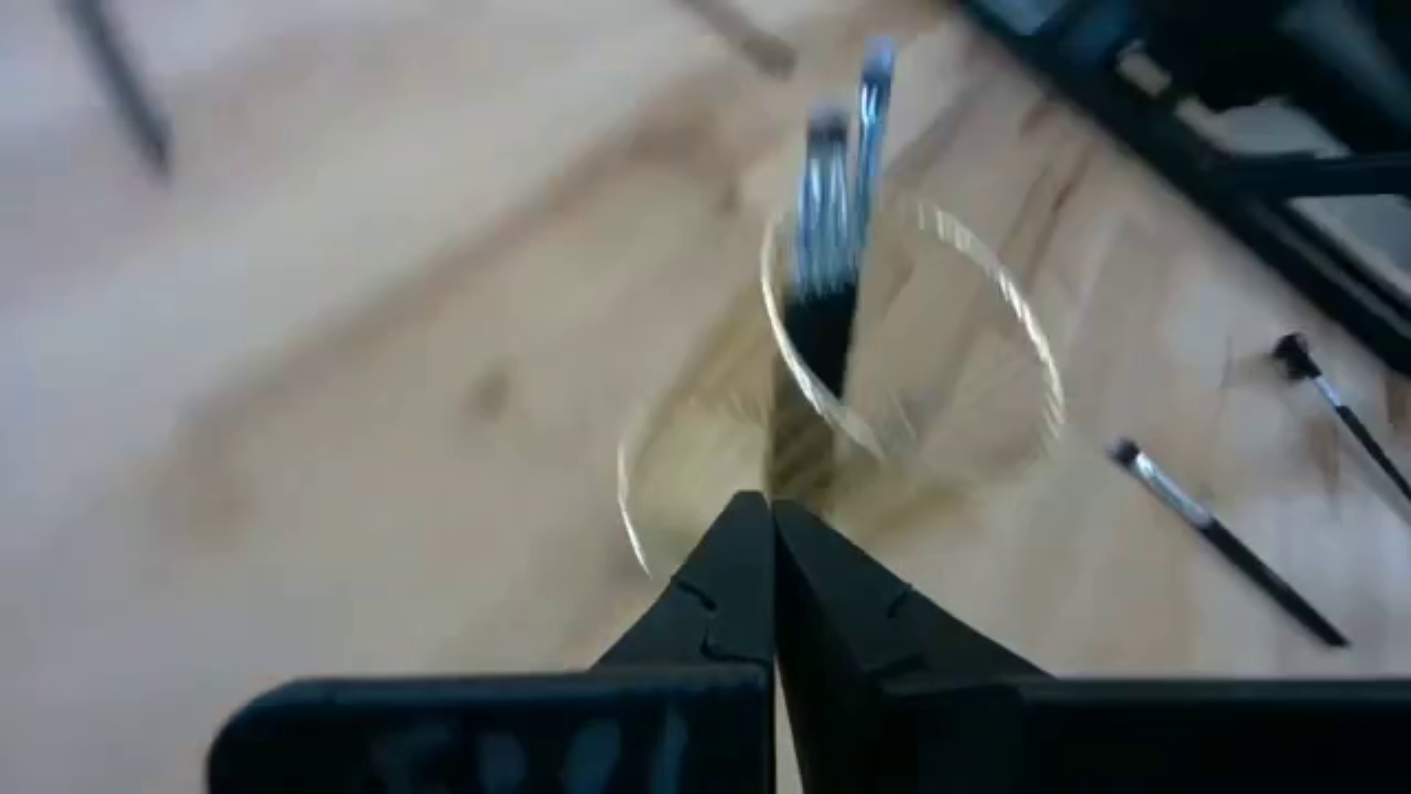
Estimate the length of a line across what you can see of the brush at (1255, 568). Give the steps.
Physical size ≈ 13.6 cm
Edges: (1114, 444), (1344, 646)
Size in the image = √((1344 - 1114)² + (646 - 444)²) = 306 px
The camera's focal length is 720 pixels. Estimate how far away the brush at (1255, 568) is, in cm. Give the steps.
Depth = focal length · physical size / size in the image = 720 · 13.6 / 306 = 32.0 cm
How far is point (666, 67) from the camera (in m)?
0.341
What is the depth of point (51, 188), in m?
0.197
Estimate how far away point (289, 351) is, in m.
0.202
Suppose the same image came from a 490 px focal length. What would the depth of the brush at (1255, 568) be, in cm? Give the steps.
Depth = focal length · physical size / size in the image = 490 · 13.6 / 306 = 21.8 cm
